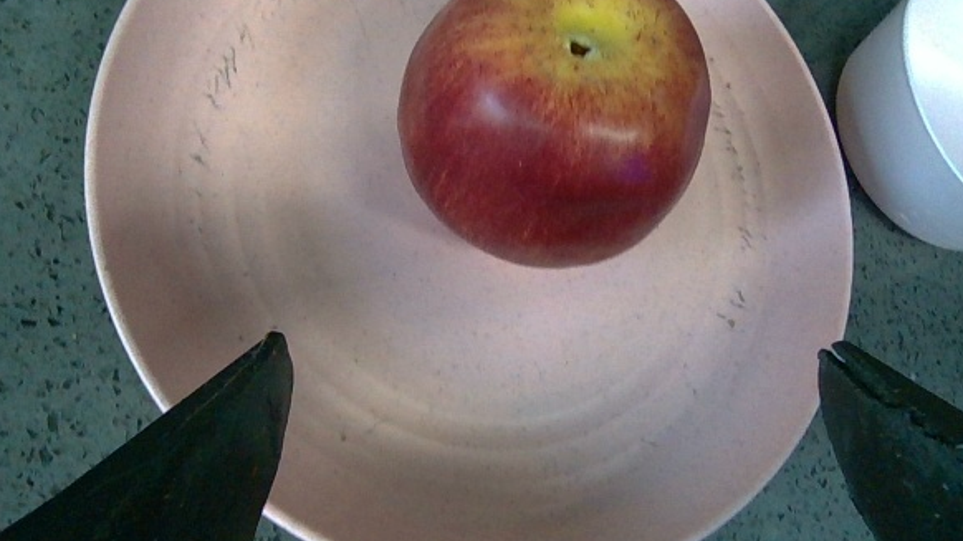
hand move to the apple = 0 inches right, 1 inch up and 2 inches forward
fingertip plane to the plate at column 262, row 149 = 4 inches
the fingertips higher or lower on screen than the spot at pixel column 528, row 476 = higher
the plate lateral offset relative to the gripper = 3 inches left
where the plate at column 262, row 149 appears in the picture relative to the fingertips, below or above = above
